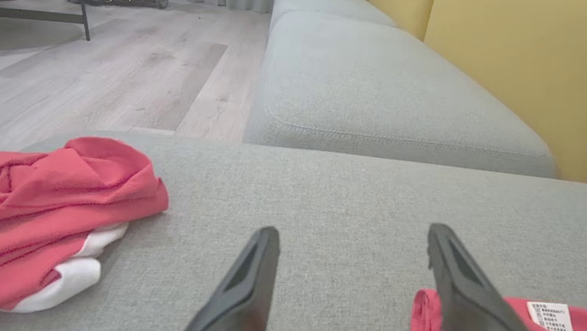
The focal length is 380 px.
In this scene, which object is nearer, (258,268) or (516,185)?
(258,268)

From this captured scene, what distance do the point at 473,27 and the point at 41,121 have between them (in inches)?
52.70

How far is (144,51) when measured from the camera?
204.8 cm

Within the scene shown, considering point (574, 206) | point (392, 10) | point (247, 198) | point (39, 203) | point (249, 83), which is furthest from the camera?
point (392, 10)

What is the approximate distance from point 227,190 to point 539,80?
76.2 cm

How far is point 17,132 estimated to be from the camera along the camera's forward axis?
1178mm

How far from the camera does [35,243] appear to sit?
0.233 m

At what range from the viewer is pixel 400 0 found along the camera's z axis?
1888 millimetres

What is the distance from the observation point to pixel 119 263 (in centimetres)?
25.6

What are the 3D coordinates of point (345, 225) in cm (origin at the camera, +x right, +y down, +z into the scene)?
(4.3, 4.9, 30.3)

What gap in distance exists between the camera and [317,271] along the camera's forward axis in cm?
25.5

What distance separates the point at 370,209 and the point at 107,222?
0.199m

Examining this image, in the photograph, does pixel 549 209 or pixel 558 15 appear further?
pixel 558 15

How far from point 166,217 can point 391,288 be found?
177mm

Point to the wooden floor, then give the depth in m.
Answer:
(49,63), 1.707 m

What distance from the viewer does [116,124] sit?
4.257 ft

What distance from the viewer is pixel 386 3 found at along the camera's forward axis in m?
2.155

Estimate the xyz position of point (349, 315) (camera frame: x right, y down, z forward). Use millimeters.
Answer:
(34, 93, 224)
